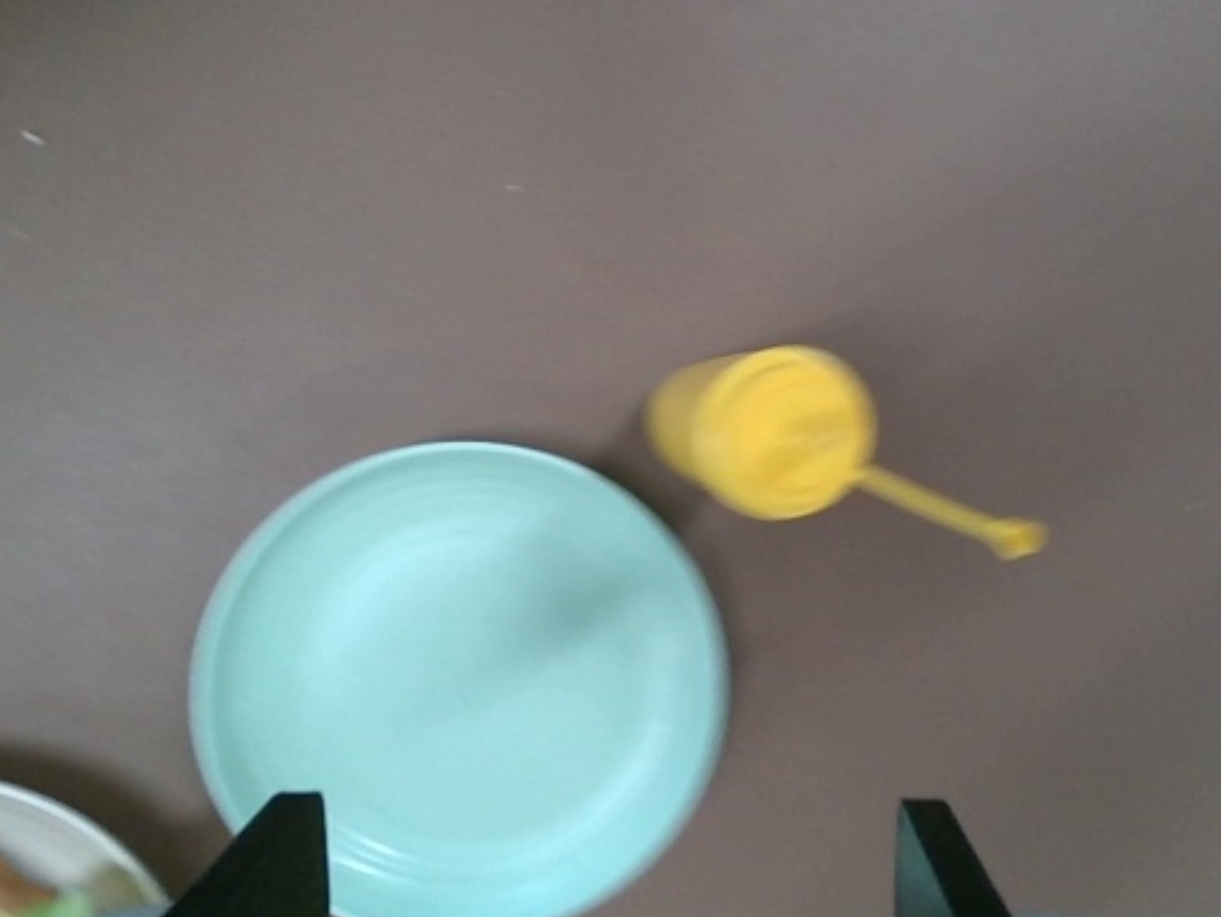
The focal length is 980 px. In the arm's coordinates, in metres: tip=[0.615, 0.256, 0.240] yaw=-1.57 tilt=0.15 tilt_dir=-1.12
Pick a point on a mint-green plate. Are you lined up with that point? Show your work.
Mint-green plate: at (466, 644)
Spot straight below the gripper: (578, 584)
Error right in the image ≈ -0.046 m
Error up in the image ≈ -0.023 m
Image right, in the arm's axes = (cos(yaw), sin(yaw)) = (cos(-1.57), sin(-1.57)) = (0.001, -1.000)
Image up, in the arm's axes = (-sin(yaw), cos(yaw)) = (1.000, 0.001)
Move = error right × image right + error up × image up = -0.046 × (0.001, -1.000) + (-0.023) × (1.000, 0.001) = (-0.023, 0.046) m
Goal = tip + move = (0.615, 0.256) + (-0.023, 0.046) = (0.592, 0.302) m
Distance to move = √((-0.023)² + 0.046²) = 0.051 m
Lined up (within 0.02 m)? 0.051 ≥ 0.02, so no
